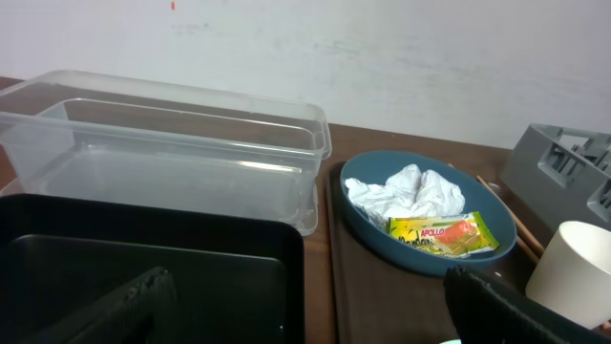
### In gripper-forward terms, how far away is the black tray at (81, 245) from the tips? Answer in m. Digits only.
0.154

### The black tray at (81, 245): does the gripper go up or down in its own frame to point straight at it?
down

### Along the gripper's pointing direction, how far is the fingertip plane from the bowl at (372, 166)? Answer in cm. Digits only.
32.3

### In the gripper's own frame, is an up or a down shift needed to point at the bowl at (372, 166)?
down

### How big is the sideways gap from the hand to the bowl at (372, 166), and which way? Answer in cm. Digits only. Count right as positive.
9.0

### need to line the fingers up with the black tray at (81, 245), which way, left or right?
left

